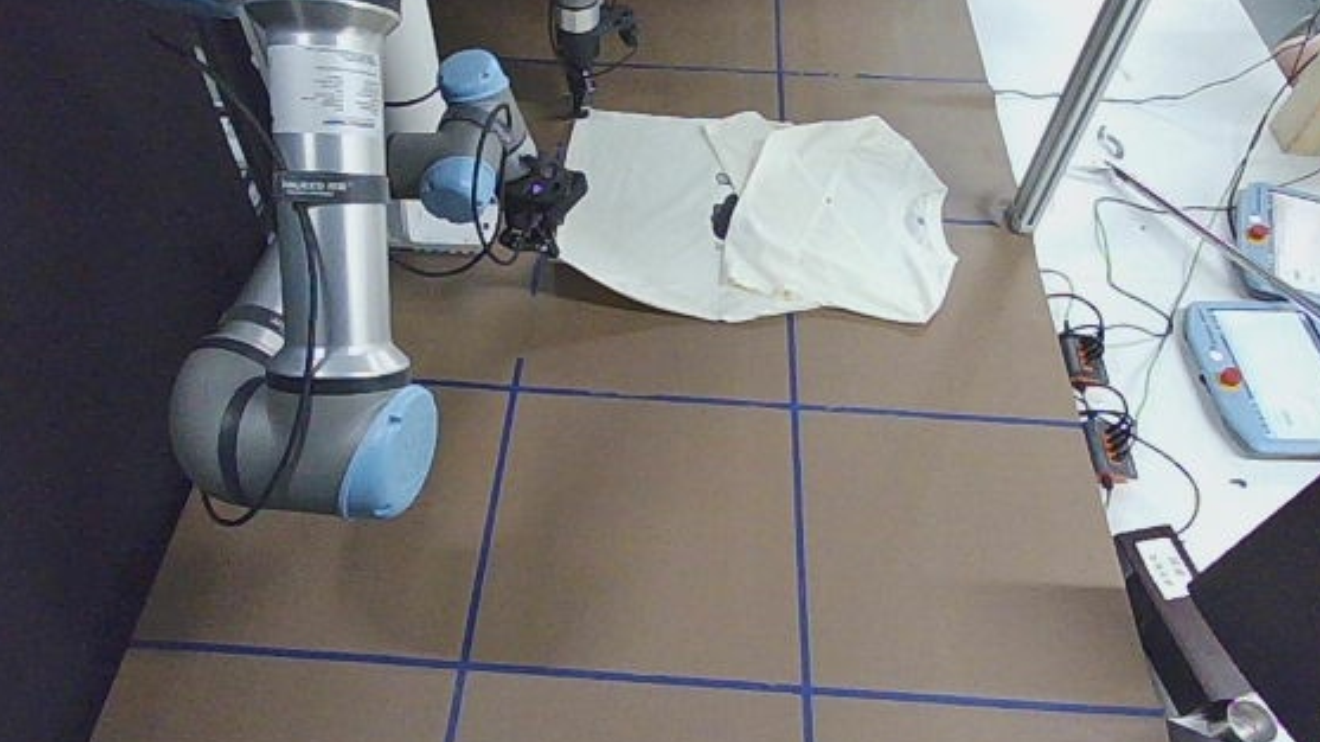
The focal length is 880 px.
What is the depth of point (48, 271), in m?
0.910
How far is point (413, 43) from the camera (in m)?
1.213
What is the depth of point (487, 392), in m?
1.246
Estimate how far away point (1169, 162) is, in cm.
170.0
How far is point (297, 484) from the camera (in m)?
0.713
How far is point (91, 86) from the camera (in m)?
0.948
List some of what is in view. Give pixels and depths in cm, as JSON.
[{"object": "black monitor", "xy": [1304, 603], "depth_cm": 86.3}, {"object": "long reacher grabber tool", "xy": [1250, 259], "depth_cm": 149.2}, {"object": "silver metal cup", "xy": [1252, 726], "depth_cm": 105.6}, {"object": "aluminium frame post", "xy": [1096, 74], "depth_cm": 119.4}]
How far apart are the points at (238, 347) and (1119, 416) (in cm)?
118.7
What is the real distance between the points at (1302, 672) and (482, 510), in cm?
92.2
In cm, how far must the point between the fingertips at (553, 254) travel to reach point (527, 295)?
10.2
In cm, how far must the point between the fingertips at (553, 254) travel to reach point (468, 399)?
24.5
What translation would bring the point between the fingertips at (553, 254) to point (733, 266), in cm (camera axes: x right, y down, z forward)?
27.4, 0.1, 9.3
